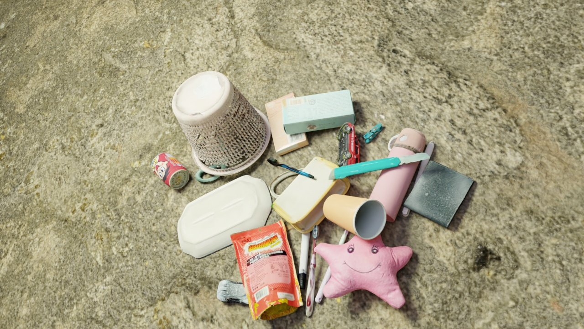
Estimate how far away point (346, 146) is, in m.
0.942
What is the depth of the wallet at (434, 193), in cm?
85.2
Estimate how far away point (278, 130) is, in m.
1.063
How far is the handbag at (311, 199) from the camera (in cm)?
96.3
